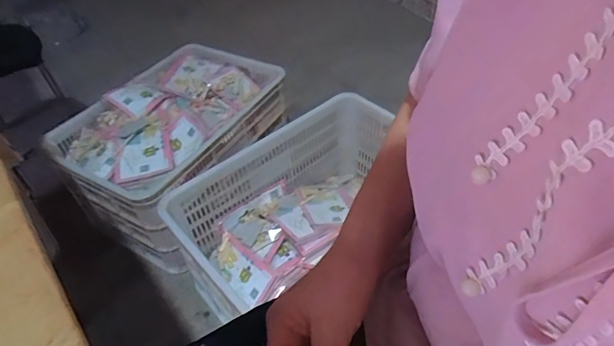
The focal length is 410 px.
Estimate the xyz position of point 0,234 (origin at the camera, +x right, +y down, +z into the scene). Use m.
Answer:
(-0.220, 0.044, 0.292)

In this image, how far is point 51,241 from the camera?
107.0 centimetres

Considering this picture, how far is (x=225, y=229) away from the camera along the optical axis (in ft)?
3.464

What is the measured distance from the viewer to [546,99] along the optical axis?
19.6 cm

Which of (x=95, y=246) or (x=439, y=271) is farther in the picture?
(x=95, y=246)

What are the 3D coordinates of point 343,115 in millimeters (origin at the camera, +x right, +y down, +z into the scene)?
(102, -162, 1153)

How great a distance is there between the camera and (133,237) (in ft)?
3.490

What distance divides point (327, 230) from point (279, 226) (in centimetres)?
12.4

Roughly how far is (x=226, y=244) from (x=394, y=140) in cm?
73.6

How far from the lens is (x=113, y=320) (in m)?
0.984

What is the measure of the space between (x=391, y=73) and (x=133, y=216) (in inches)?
61.19

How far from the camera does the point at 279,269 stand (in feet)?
3.221

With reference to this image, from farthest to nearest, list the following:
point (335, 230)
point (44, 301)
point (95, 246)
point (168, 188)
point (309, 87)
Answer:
point (309, 87) → point (95, 246) → point (335, 230) → point (168, 188) → point (44, 301)

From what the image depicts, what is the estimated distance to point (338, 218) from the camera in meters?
1.048

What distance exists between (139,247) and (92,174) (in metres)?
0.246

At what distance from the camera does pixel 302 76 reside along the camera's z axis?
1698mm

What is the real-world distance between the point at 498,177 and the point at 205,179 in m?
0.779

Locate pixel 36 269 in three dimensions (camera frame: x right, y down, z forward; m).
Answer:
(-0.182, 0.065, 0.274)

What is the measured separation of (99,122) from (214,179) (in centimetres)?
35.9

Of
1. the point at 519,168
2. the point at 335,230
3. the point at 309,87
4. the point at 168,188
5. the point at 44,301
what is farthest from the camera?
the point at 309,87

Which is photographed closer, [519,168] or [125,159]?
[519,168]

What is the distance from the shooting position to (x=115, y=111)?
3.428 ft

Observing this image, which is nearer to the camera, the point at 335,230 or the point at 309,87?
the point at 335,230
